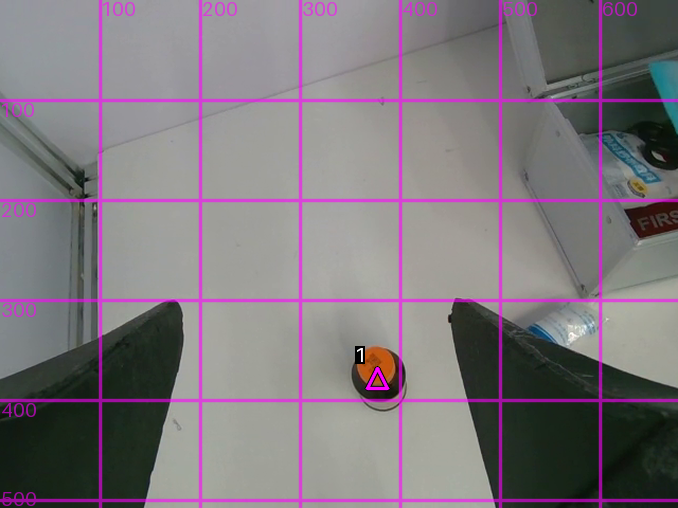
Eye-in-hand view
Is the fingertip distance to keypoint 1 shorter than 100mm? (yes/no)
No
